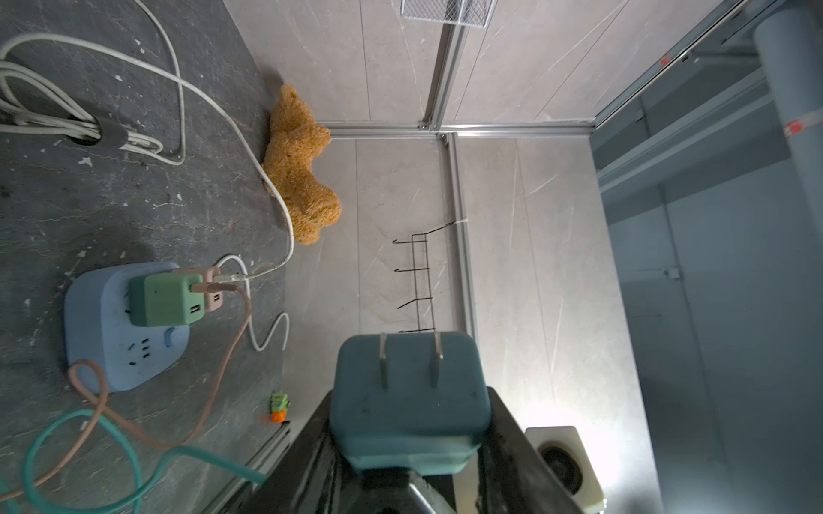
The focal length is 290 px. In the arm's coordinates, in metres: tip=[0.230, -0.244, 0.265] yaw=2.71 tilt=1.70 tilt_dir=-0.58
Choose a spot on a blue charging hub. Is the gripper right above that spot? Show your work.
Blue charging hub: at (133, 350)
Where the gripper would land: left of the picture
Offset right in the picture ≈ -0.132 m, after correcting for the viewing angle (in raw pixels, the point is right of the landing spot)
Offset up in the picture ≈ 0.110 m
Picture right, in the arm's axes = (cos(yaw), sin(yaw)) = (cos(2.71), sin(2.71)) = (-0.908, 0.418)
Picture up, in the arm's axes = (-sin(yaw), cos(yaw)) = (-0.418, -0.908)
Move = offset right × picture right + offset up × picture up = -0.132 × (-0.908, 0.418) + 0.110 × (-0.418, -0.908) = (0.074, -0.155) m
Target = tip + move = (0.230, -0.244) + (0.074, -0.155) = (0.304, -0.399) m
Length of the move = √(0.074² + (-0.155)²) = 0.172 m
Lined up (within 0.02 m)? 0.172 ≥ 0.02, so no
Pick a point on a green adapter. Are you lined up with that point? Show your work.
Green adapter: at (164, 304)
Where the gripper would land: left of the picture
Offset right in the picture ≈ -0.149 m, after correcting for the viewing angle (in raw pixels, the point is right of the landing spot)
Offset up in the picture ≈ 0.080 m
Picture right, in the arm's axes = (cos(yaw), sin(yaw)) = (cos(2.71), sin(2.71)) = (-0.908, 0.418)
Picture up, in the arm's axes = (-sin(yaw), cos(yaw)) = (-0.418, -0.908)
Move = offset right × picture right + offset up × picture up = -0.149 × (-0.908, 0.418) + 0.080 × (-0.418, -0.908) = (0.102, -0.135) m
Target = tip + move = (0.230, -0.244) + (0.102, -0.135) = (0.332, -0.379) m
Length of the move = √(0.102² + (-0.135)²) = 0.169 m
Lined up (within 0.02 m)? 0.169 ≥ 0.02, so no
